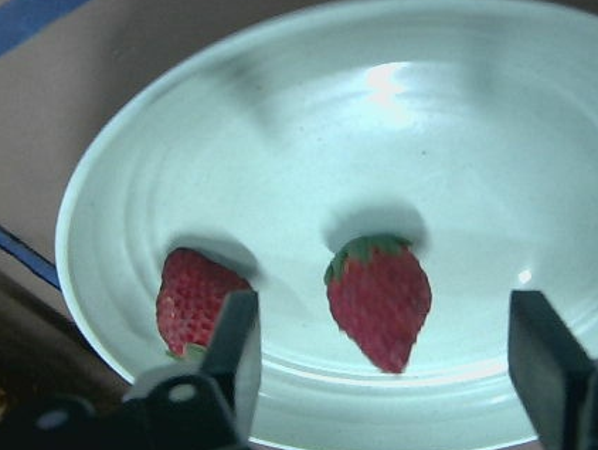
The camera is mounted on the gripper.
Check the distance from my fingertips to the strawberry @ (379, 291).
Close to 0.037 m.
